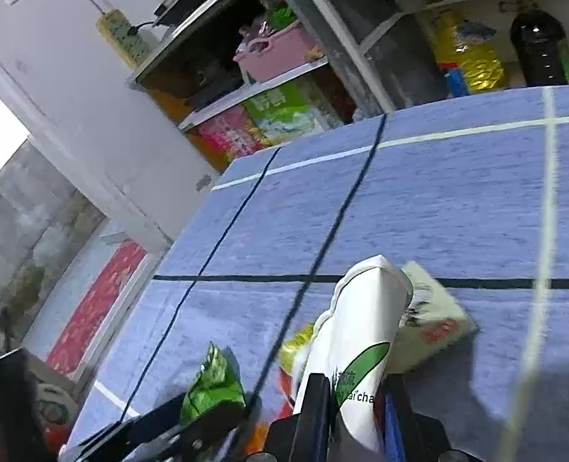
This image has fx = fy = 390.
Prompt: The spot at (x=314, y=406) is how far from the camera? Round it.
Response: 9 cm

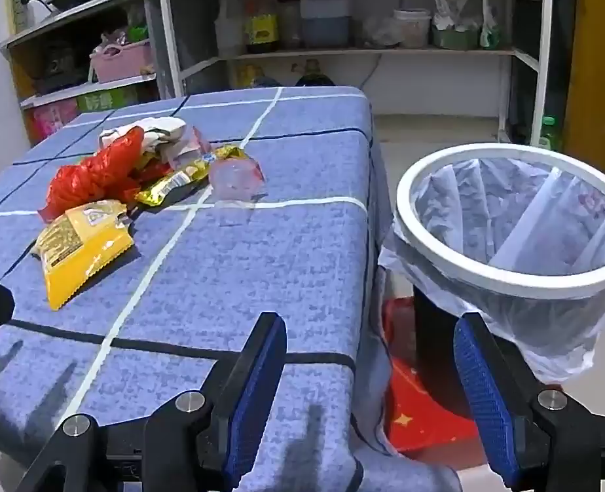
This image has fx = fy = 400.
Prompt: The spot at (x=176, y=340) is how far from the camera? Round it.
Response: 22 cm

